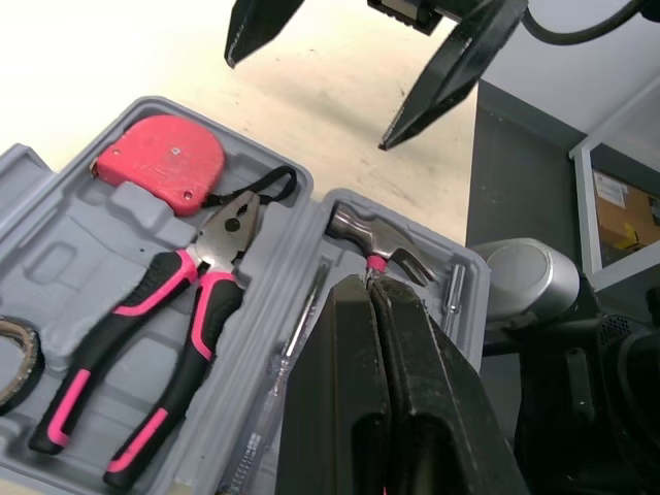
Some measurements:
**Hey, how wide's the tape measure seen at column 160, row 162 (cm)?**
Around 5.7 centimetres across.

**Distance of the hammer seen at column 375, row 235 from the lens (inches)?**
Its depth is about 9.8 inches.

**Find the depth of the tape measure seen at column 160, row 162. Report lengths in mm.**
I'd estimate 220 millimetres.

